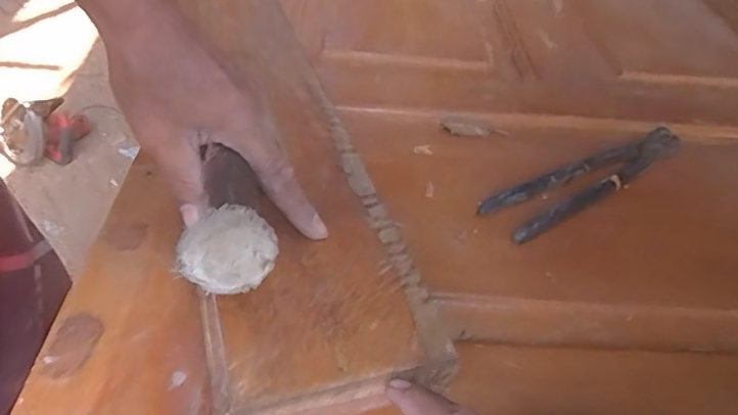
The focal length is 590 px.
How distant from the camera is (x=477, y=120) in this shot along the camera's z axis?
0.575 metres

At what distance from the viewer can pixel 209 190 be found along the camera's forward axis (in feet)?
1.186

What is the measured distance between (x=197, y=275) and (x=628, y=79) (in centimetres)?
57.6

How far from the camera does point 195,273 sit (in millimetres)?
292

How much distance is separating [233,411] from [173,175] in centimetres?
15.1

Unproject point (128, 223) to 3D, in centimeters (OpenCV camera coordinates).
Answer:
(-17.3, 1.1, 42.2)

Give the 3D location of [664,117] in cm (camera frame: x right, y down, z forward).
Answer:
(30.7, -9.4, 60.9)

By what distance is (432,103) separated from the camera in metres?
0.587

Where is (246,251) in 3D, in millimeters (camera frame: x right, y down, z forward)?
(-61, 22, 291)

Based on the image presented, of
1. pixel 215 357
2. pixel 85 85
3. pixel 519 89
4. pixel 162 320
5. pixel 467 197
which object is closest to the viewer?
pixel 215 357

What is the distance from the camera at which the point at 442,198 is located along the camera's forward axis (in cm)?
48.2

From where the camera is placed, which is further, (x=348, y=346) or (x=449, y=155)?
(x=449, y=155)

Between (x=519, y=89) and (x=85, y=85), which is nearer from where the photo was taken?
(x=519, y=89)

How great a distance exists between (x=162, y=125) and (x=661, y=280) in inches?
14.33

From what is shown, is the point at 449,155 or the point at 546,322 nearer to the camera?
the point at 546,322

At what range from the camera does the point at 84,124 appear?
6.126 ft

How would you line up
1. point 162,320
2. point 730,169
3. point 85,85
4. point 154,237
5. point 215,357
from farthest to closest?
point 85,85 → point 730,169 → point 154,237 → point 162,320 → point 215,357

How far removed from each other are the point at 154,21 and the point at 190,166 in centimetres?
8.6

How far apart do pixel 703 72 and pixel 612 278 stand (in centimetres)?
41.3

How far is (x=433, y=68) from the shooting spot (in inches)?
25.43

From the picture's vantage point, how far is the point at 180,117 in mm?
347

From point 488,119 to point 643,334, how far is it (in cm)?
26.1

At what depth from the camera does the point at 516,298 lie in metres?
0.408
